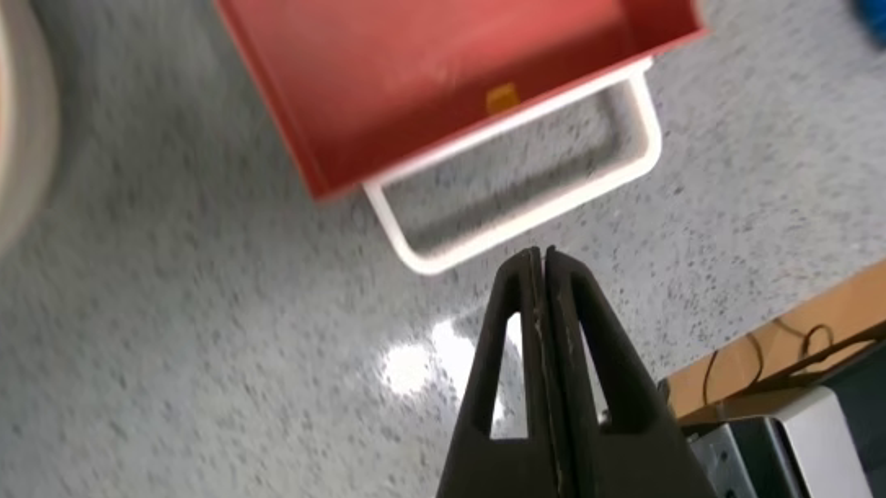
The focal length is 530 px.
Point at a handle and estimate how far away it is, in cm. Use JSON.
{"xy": [578, 193], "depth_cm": 26.8}
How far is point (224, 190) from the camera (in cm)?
25.8
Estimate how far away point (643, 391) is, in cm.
8.8
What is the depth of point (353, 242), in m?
0.28
